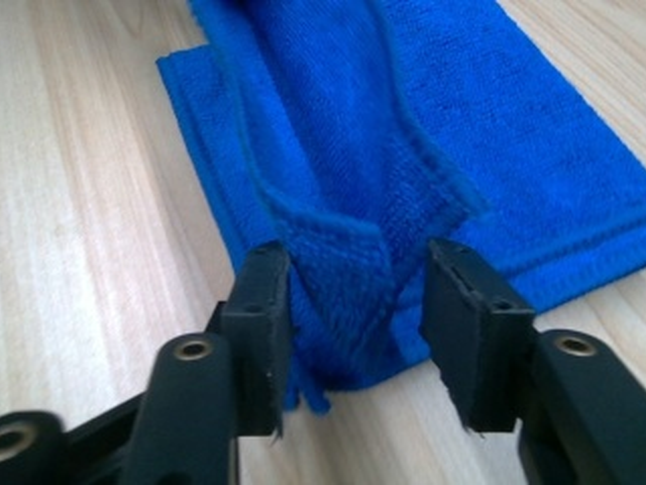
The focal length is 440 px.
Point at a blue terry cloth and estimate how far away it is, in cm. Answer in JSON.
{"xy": [435, 93], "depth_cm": 16.6}
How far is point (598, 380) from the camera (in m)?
0.058
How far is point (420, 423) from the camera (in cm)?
12.5
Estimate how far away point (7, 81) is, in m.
0.183
